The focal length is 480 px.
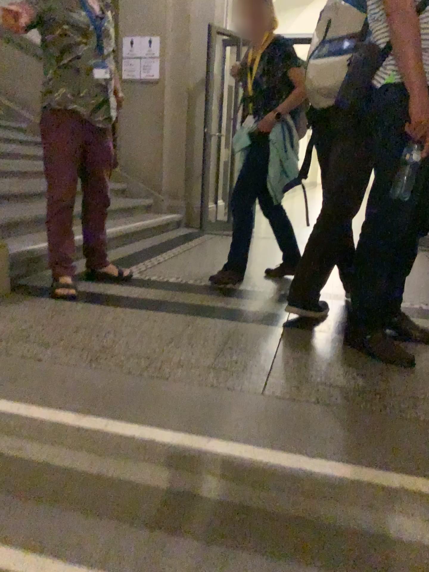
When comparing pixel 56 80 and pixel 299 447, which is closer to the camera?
pixel 299 447

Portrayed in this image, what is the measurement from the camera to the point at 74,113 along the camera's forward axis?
7.80 ft

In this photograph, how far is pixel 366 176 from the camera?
6.94ft

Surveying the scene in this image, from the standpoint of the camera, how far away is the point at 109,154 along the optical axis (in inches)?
107

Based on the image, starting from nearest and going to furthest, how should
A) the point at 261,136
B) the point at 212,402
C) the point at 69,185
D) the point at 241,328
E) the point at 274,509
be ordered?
the point at 274,509 < the point at 212,402 < the point at 241,328 < the point at 69,185 < the point at 261,136

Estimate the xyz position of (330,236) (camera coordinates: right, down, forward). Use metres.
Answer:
(0.53, -0.19, 2.14)

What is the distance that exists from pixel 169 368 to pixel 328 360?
58 cm

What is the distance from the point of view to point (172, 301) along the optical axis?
7.78 feet

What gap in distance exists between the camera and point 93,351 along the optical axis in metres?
1.70

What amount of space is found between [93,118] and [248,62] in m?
0.97

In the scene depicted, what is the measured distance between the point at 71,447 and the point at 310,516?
65cm

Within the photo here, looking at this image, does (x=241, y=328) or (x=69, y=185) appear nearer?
(x=241, y=328)

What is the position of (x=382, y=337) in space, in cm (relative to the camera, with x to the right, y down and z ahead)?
(66, 23, 188)

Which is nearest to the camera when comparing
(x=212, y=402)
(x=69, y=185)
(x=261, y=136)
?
(x=212, y=402)

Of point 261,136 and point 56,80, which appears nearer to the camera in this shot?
point 56,80

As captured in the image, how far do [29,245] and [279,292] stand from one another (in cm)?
163

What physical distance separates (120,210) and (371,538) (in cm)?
420

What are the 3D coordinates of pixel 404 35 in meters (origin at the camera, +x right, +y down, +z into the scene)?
(0.59, -0.75, 1.47)

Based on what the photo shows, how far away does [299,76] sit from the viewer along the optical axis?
8.56ft

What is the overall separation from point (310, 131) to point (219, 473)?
201 cm

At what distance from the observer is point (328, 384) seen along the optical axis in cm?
153

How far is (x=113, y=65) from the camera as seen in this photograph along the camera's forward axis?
242 cm

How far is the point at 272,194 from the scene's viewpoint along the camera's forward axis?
2887 millimetres
